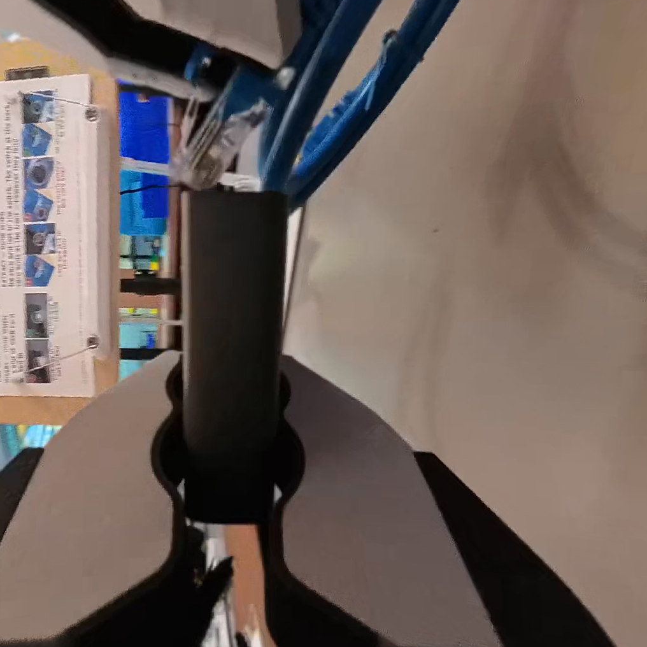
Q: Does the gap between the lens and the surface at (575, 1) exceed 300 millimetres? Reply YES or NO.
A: NO
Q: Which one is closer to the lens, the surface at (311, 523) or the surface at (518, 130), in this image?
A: The surface at (311, 523)
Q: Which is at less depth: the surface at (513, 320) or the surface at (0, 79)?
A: The surface at (513, 320)
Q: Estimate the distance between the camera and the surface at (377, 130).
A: ~301 millimetres
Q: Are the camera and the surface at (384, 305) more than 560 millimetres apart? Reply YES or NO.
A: NO
